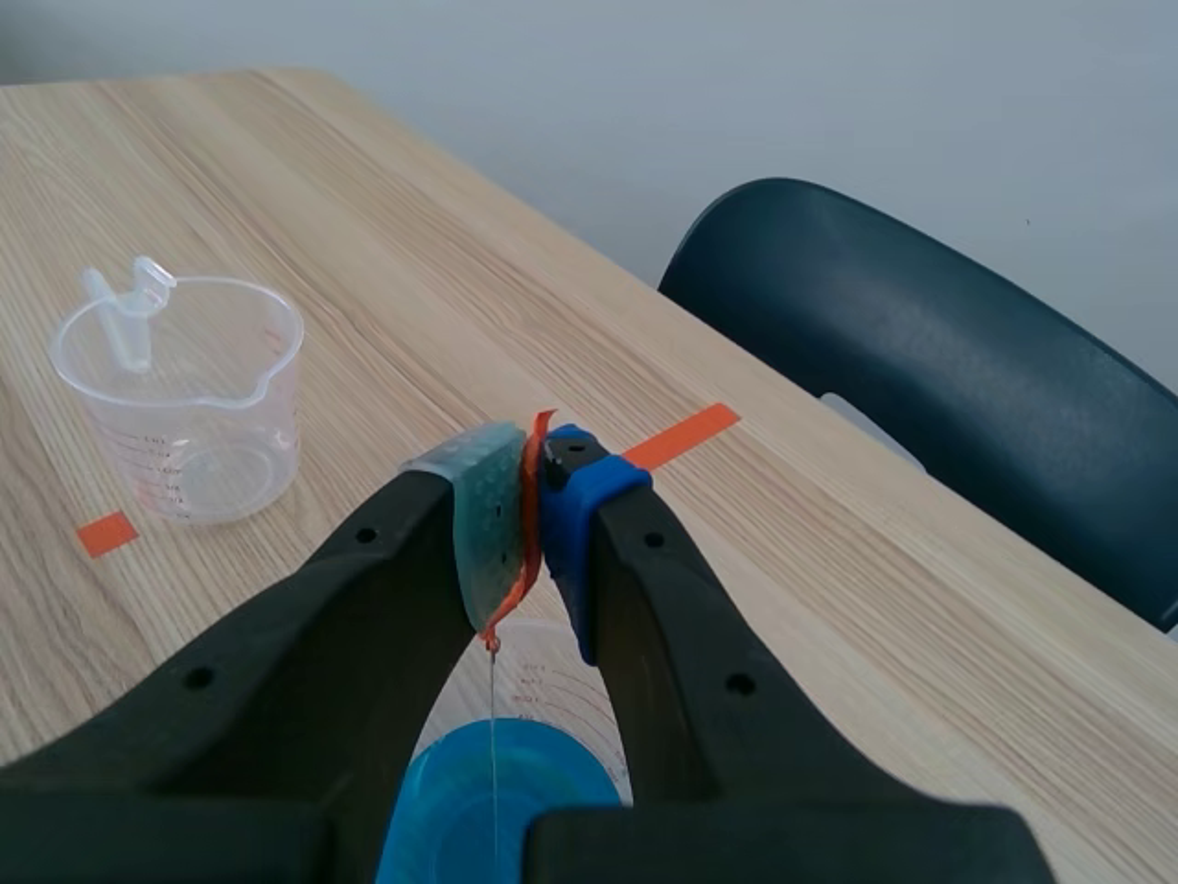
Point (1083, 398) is 0.046 metres above the work surface.
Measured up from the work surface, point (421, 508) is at 0.207 metres.
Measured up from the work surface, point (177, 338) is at 0.061 metres.
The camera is 0.280 metres above the work surface.
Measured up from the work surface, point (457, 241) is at 0.000 metres.
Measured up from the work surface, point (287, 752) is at 0.208 metres.
